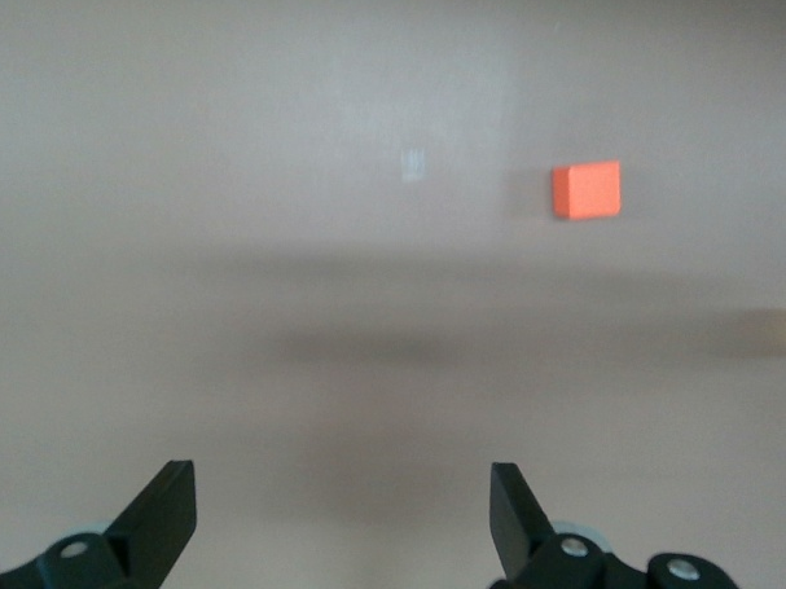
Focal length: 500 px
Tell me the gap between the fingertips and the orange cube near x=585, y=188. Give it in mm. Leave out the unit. 419
